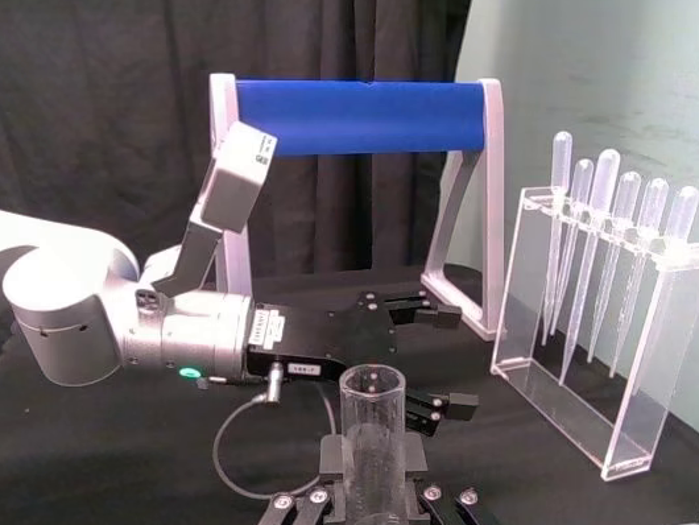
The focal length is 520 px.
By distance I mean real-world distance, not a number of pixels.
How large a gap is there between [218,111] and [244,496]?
0.32m

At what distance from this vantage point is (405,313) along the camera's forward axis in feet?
1.24

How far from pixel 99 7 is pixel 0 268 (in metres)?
0.85

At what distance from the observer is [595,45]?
0.88 metres

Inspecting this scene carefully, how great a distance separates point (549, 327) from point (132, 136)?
3.038 ft

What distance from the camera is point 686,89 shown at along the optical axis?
2.386 ft

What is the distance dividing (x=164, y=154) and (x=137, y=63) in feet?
0.61

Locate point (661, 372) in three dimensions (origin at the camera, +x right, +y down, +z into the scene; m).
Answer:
(0.223, 0.079, 0.372)

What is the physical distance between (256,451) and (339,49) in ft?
2.49

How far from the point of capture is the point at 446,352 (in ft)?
1.85

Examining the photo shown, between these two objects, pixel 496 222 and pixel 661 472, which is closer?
pixel 661 472

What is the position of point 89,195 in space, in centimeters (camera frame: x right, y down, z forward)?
(-56.3, -14.4, 110.9)

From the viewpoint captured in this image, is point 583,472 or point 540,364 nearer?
point 583,472

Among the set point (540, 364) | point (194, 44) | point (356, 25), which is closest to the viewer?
point (540, 364)

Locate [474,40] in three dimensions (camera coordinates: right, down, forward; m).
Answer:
(0.297, -0.532, 1.247)

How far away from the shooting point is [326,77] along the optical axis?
96.9 centimetres

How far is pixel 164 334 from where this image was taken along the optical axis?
321 mm

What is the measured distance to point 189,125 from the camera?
108.8 centimetres

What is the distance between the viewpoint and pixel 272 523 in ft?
0.45

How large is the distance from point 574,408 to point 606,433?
0.119 ft

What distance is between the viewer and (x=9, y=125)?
104.3cm

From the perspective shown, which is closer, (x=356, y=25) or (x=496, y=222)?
(x=496, y=222)

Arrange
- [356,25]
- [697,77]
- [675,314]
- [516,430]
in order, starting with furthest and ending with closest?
[356,25] → [697,77] → [516,430] → [675,314]
